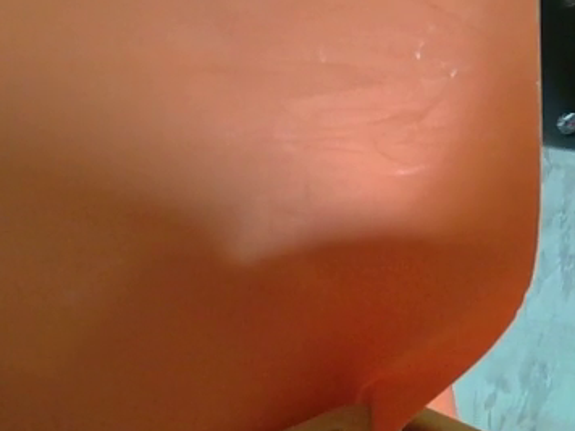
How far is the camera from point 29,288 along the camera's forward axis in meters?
0.070

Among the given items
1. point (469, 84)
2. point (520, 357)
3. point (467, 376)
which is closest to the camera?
point (469, 84)

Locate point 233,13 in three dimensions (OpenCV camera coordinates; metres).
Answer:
(-0.006, -0.024, 0.076)

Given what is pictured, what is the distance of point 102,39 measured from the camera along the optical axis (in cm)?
7.0

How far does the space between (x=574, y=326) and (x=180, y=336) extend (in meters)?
0.480

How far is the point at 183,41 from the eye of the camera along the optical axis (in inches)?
2.89

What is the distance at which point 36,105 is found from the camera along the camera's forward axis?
0.223 feet

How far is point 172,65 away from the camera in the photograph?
0.240 feet

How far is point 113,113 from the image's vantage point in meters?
0.071

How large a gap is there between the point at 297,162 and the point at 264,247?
0.012 m

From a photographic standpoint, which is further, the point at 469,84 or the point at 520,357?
the point at 520,357

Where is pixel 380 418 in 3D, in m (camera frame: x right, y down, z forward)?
(0.012, 0.026, 0.082)

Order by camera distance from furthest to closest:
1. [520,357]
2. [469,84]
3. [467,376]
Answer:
[520,357], [467,376], [469,84]

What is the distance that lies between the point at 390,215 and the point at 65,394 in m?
0.046

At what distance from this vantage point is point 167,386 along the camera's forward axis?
76 millimetres

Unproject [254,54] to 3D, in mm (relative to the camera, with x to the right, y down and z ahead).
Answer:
(-4, -20, 77)

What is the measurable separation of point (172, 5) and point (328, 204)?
31mm

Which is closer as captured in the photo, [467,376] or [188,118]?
[188,118]

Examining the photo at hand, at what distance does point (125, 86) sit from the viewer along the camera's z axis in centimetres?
7.1

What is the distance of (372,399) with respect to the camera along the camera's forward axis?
0.287ft

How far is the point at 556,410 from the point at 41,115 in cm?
47.5

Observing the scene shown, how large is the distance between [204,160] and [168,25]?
1.6cm
